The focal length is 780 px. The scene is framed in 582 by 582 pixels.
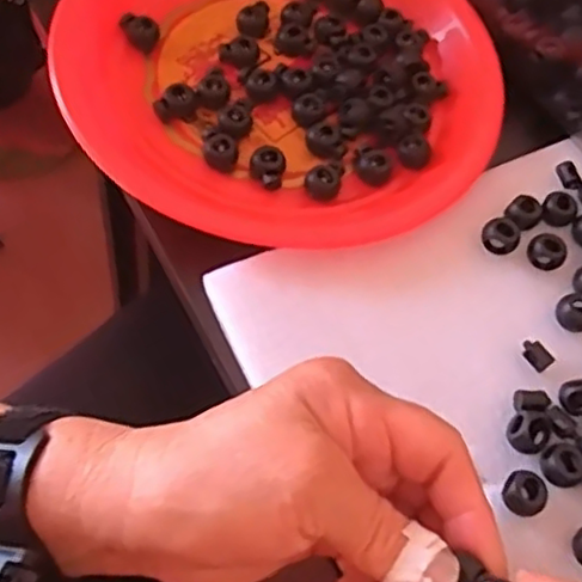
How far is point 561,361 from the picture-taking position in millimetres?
355

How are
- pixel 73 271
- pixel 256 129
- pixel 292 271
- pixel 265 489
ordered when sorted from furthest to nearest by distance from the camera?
pixel 73 271 > pixel 256 129 > pixel 292 271 > pixel 265 489

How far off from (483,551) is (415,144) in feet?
0.70

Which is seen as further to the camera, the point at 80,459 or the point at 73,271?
the point at 73,271

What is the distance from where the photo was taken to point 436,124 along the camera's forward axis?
1.383ft

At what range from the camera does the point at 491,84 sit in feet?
1.36

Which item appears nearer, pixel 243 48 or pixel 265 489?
pixel 265 489

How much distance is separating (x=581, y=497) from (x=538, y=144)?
0.19 metres

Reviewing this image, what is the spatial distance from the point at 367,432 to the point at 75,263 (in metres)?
0.95

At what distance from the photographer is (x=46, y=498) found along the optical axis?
0.869 ft

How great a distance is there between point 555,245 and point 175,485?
219mm

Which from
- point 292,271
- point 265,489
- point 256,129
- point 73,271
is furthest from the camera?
point 73,271

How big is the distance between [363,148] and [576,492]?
0.19 m

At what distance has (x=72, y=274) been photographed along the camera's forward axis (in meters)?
1.14

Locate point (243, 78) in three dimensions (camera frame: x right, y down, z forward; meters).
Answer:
(-0.025, -0.112, 0.404)

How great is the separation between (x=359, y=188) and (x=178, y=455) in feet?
0.61

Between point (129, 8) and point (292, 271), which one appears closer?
point (292, 271)

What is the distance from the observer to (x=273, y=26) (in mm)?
433

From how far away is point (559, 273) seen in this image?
0.38 metres

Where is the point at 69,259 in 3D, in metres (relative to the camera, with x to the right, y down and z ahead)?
(-0.326, -0.046, 1.144)

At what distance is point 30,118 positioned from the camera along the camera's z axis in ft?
3.69

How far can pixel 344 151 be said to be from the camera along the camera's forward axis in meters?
0.40

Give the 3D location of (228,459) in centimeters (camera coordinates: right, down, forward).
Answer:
(-2.0, 5.3, 25.1)
